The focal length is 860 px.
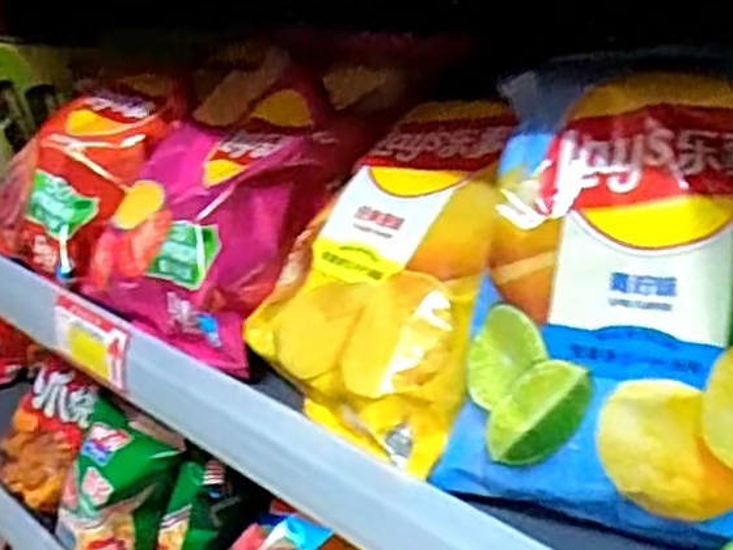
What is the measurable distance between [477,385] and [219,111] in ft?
0.962

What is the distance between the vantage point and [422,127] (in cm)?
43.0

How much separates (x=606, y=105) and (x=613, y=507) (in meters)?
0.145

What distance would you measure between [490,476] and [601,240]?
0.098m

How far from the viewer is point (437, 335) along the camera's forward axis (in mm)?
362

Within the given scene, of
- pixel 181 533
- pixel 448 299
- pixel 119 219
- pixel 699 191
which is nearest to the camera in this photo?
pixel 699 191

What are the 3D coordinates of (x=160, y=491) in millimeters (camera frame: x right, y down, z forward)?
(-141, 149, 596)

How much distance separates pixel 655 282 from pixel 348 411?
0.451 feet

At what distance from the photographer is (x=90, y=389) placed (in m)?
0.693

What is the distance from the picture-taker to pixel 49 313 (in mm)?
543

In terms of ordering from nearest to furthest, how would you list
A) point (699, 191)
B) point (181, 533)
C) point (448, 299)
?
point (699, 191) < point (448, 299) < point (181, 533)

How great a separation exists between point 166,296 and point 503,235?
0.707ft

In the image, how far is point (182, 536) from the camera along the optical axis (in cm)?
58.0

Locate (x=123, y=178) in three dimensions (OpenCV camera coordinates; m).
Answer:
(-0.158, -0.063, 0.567)

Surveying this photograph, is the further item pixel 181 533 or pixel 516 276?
pixel 181 533

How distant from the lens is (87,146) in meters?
0.572

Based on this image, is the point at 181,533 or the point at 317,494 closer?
the point at 317,494

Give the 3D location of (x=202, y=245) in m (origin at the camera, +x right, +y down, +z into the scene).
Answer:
(-0.083, -0.015, 0.439)

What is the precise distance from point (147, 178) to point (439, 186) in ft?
0.767

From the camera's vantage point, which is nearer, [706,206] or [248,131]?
[706,206]

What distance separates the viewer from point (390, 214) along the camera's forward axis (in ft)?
1.323

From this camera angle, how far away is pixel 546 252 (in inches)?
12.33

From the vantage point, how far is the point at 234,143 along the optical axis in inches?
20.73
